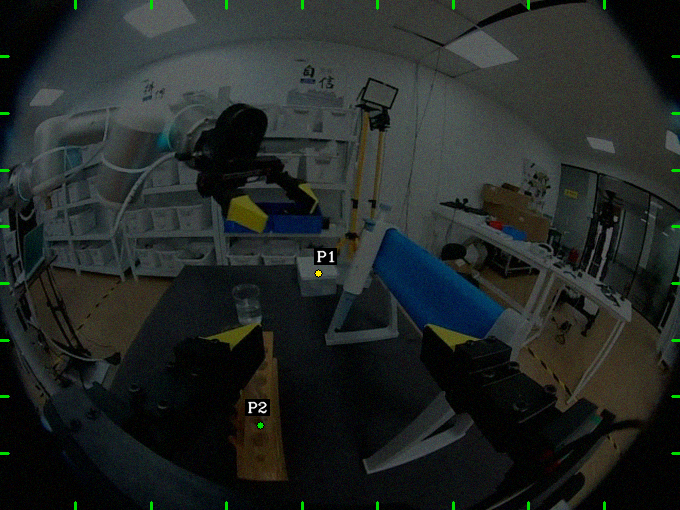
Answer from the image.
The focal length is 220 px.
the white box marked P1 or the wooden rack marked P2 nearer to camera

the wooden rack

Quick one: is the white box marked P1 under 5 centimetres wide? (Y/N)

N

